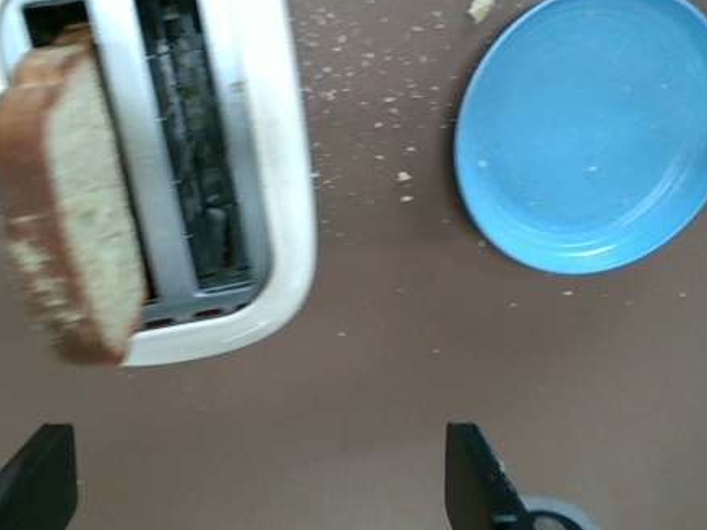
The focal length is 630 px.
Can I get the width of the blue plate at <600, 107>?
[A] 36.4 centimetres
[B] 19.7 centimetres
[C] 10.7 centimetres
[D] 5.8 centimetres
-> [B]
